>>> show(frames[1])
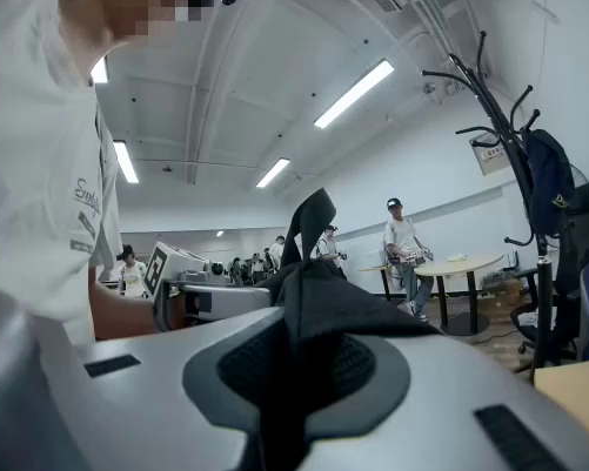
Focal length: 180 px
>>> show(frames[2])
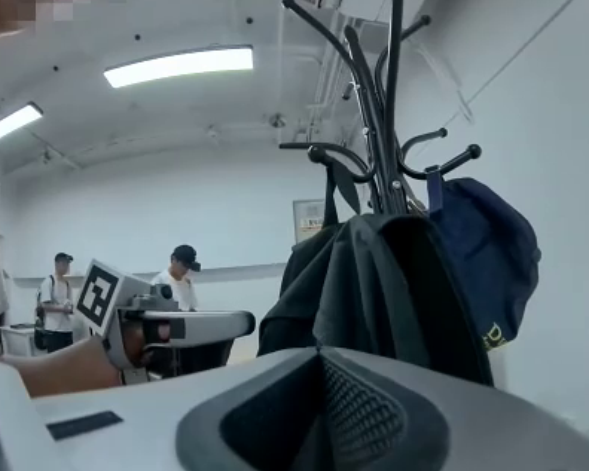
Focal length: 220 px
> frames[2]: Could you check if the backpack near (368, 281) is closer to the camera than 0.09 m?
No.
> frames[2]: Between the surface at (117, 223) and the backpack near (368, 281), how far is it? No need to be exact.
Around 3.3 m.
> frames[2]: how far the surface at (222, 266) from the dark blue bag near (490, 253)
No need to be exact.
Around 2.6 m.
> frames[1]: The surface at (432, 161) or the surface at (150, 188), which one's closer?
The surface at (432, 161).
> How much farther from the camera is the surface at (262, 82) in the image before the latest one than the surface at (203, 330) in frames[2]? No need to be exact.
1.7 m.
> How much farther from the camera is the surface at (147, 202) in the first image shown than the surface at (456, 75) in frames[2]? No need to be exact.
2.7 m.
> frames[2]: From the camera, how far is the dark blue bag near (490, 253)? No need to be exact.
Around 0.2 m.
